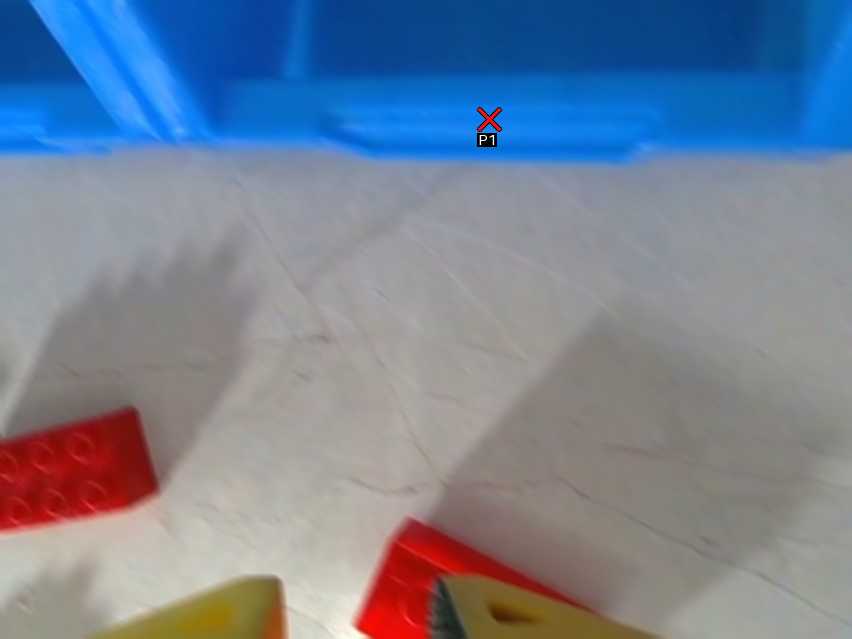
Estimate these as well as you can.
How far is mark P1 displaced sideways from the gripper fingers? right by 2.9 centimetres
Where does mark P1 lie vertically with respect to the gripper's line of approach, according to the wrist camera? up by 3.6 centimetres
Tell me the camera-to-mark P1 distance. 17.3 centimetres
